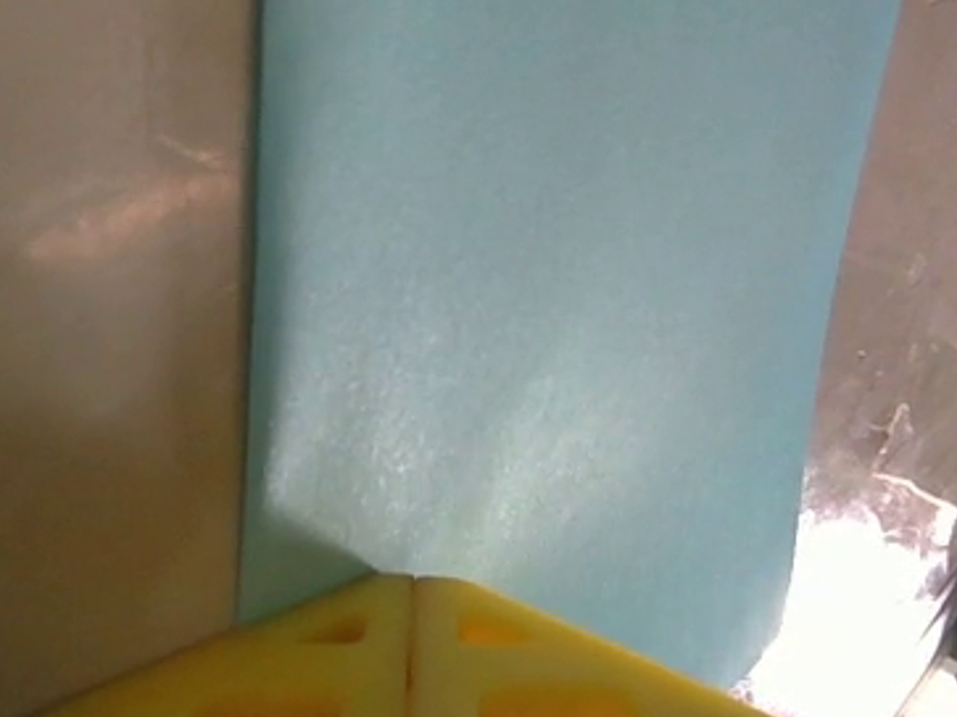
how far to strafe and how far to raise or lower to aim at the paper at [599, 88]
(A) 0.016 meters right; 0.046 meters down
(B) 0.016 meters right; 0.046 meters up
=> (B)
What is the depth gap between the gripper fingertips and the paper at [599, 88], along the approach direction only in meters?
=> 0.017 meters
